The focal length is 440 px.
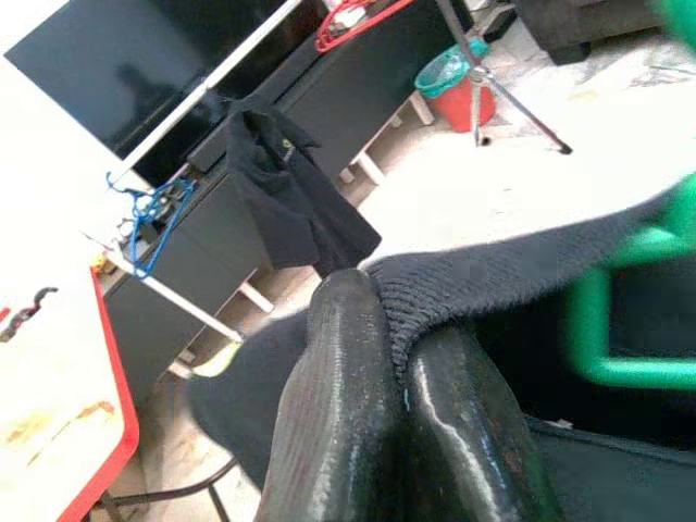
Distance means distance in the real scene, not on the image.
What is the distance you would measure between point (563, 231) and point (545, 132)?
1.392 metres

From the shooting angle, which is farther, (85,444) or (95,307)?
(95,307)

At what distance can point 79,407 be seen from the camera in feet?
1.766

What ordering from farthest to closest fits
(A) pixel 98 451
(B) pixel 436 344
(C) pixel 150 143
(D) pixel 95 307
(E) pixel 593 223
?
(C) pixel 150 143, (D) pixel 95 307, (A) pixel 98 451, (E) pixel 593 223, (B) pixel 436 344

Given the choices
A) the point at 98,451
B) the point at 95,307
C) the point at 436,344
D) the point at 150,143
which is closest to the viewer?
the point at 436,344

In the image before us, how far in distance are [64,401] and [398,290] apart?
26.22 inches

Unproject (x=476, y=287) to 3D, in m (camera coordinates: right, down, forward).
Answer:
(0.021, 0.005, 0.073)

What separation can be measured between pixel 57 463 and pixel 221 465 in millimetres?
968

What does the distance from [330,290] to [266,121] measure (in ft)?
3.578

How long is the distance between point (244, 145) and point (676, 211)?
1008mm

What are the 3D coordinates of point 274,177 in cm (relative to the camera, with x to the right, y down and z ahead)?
(-18.3, -19.6, 104.9)

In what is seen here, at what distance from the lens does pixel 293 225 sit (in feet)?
3.526

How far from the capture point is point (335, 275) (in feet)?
0.274

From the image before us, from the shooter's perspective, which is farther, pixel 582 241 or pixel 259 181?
pixel 259 181

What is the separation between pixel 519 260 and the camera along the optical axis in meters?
0.079

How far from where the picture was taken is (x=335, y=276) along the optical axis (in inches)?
3.25

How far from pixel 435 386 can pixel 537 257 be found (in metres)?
0.034

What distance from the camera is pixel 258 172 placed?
1.018 m

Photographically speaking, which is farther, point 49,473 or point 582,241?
point 49,473

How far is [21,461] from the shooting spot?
53.1 centimetres

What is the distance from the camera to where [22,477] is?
1.640 ft

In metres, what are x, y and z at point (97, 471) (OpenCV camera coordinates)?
(-0.246, 0.205, 0.420)

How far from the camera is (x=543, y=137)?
1434 mm
